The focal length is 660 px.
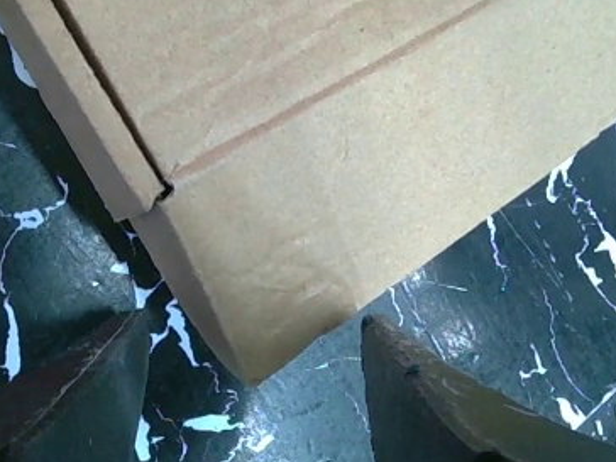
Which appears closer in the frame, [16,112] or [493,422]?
[493,422]

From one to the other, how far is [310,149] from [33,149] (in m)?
0.07

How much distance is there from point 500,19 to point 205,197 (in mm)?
80

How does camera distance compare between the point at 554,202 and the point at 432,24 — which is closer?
the point at 432,24

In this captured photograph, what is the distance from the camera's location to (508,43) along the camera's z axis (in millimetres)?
154

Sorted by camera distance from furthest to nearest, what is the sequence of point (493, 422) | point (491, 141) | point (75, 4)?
point (491, 141) → point (75, 4) → point (493, 422)

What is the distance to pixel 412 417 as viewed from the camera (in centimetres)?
10.2

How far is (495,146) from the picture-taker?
0.514 feet

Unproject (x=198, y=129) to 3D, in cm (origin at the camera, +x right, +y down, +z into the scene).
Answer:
(-2.1, -1.9, 12.3)

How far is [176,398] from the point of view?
171mm

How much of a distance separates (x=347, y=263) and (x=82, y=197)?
7.1 cm

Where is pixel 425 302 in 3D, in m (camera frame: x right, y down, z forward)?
(0.035, 0.022, 0.203)

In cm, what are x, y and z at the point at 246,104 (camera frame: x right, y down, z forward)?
(-1.2, -2.4, 12.7)

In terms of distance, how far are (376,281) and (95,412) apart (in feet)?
0.23

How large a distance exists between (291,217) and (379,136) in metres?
0.03

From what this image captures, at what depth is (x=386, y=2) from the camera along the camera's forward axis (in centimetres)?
14.0

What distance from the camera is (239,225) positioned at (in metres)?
0.13

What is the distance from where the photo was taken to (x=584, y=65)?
16.8cm

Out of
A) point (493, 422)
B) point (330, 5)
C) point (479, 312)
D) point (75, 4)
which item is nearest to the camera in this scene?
point (493, 422)

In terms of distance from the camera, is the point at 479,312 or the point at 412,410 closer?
the point at 412,410

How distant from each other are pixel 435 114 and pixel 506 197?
0.100 feet

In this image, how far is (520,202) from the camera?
0.722 feet

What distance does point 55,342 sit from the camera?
0.16 meters
